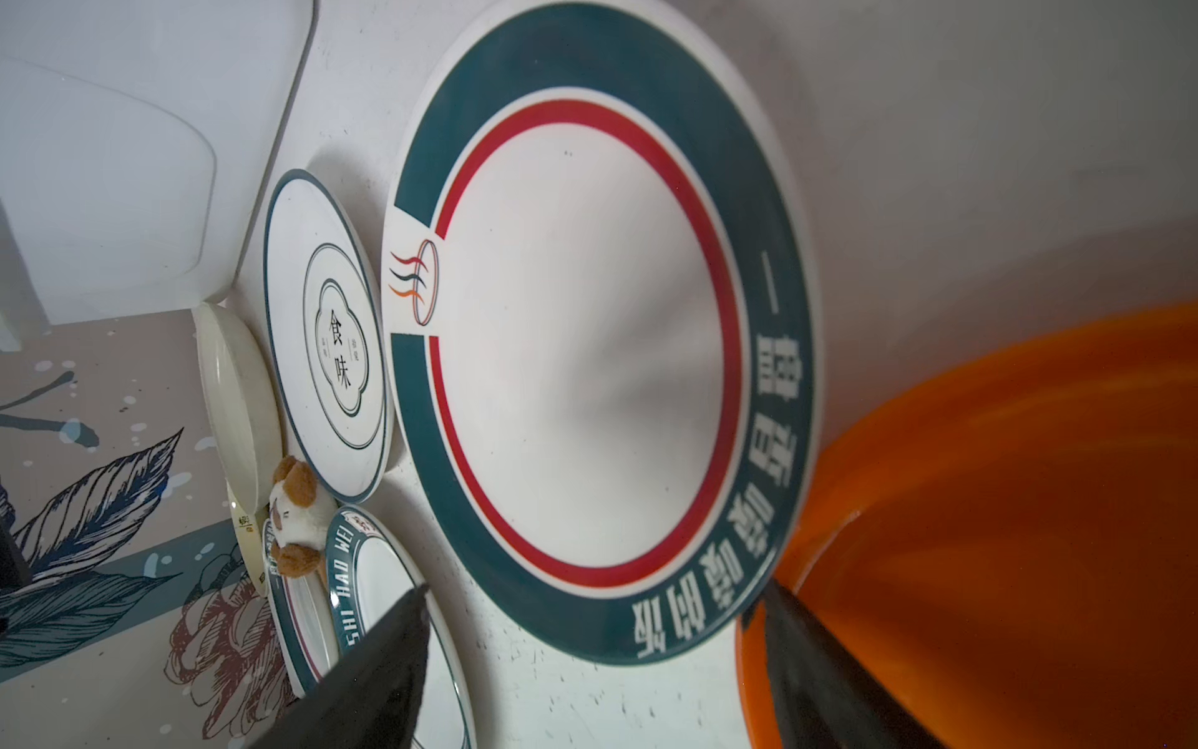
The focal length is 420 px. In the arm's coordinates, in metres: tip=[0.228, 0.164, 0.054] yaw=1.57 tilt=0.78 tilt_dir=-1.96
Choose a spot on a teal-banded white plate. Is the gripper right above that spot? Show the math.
Teal-banded white plate: at (372, 568)
Spot straight below the gripper: (663, 548)
Gap right in the picture ≈ -0.231 m
Gap up in the picture ≈ -0.115 m
Picture right, in the arm's axes = (cos(yaw), sin(yaw)) = (cos(1.57), sin(1.57)) = (0.001, 1.000)
Picture up, in the arm's axes = (-sin(yaw), cos(yaw)) = (-1.000, 0.001)
Move = gap right × picture right + gap up × picture up = -0.231 × (0.001, 1.000) + (-0.115) × (-1.000, 0.001) = (0.115, -0.231) m
Goal = tip + move = (0.228, 0.164) + (0.115, -0.231) = (0.343, -0.067) m
Distance to move = √(0.115² + (-0.231)²) = 0.258 m
Lined up (within 0.02 m)? 0.258 ≥ 0.02, so no
